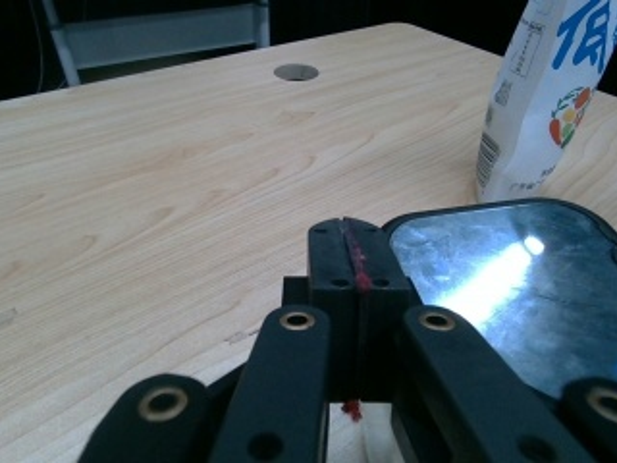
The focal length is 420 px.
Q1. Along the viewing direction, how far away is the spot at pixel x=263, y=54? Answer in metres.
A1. 0.491m

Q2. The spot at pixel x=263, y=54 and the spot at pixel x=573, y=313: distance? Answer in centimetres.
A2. 47.0cm

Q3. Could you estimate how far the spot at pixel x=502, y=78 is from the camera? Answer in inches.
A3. 10.1in

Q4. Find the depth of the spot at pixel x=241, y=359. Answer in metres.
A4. 0.196m

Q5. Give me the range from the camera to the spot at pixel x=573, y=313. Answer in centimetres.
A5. 9.6cm

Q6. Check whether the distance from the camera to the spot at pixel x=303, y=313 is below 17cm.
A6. Yes

